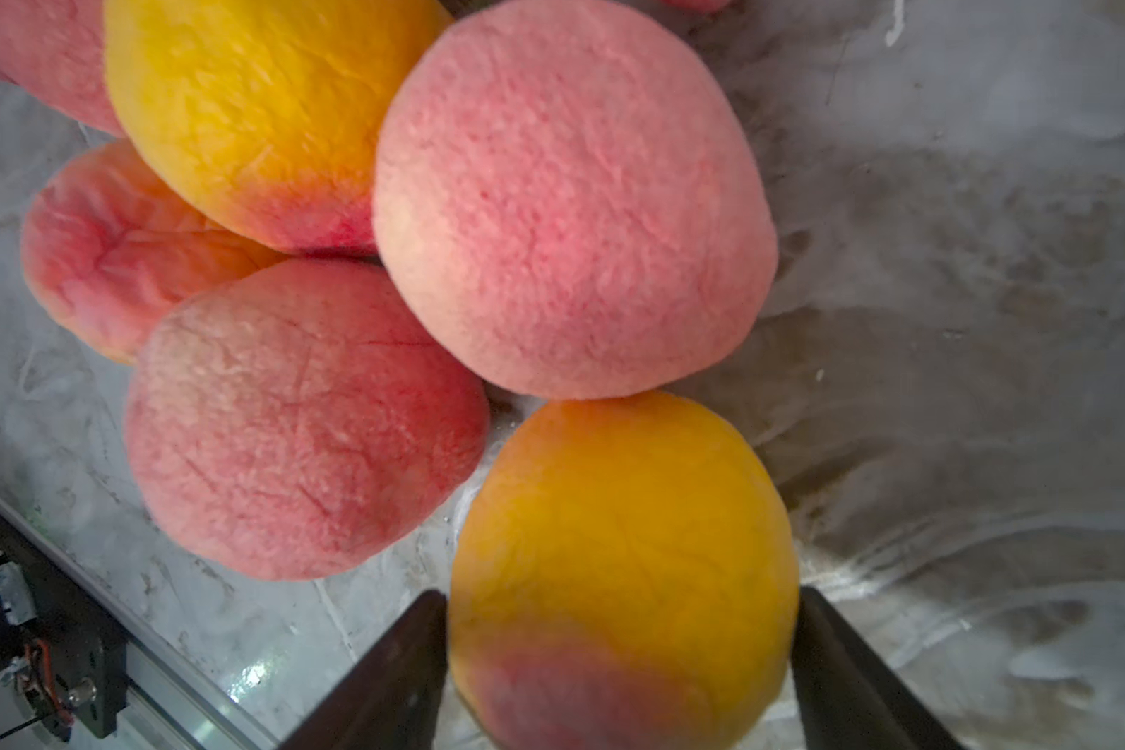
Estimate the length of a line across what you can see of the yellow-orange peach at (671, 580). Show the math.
True size ≈ 6.3 cm
Opposite edges: (451, 580), (799, 580)
Size in the image = 799 - 451 = 348 px
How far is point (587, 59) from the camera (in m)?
0.07
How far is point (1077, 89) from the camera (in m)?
0.09
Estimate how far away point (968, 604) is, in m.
0.11
